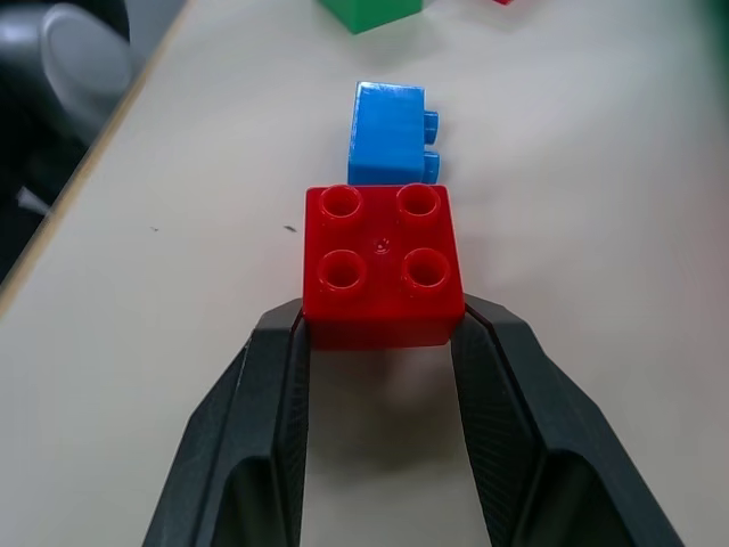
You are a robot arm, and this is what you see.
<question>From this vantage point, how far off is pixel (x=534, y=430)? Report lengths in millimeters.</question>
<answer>60 mm</answer>
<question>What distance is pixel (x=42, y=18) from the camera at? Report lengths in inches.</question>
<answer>10.5 in</answer>
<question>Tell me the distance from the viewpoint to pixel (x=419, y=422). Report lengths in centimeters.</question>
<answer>9.3 cm</answer>
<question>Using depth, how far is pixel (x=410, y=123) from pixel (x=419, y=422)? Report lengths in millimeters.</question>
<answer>76 mm</answer>
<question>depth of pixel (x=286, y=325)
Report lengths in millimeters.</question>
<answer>78 mm</answer>
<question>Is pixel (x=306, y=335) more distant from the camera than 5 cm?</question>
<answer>yep</answer>
